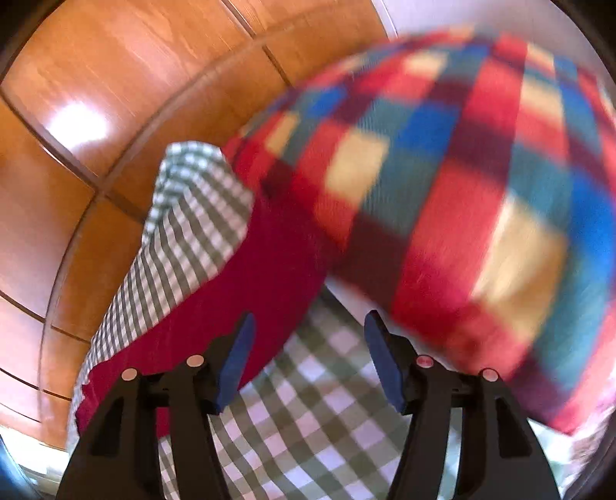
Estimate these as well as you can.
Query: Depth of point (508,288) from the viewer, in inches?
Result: 2.8 in
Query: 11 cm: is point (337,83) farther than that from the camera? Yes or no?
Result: yes
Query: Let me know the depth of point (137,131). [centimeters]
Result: 29.1 cm
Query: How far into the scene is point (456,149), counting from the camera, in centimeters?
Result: 9.5 cm
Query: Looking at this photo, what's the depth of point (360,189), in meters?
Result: 0.127 m
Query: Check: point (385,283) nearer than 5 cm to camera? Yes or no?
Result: no
